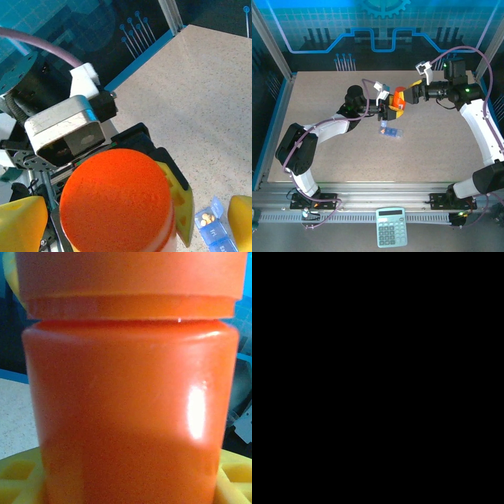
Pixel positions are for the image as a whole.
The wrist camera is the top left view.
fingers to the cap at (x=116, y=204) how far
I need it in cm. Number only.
1.5
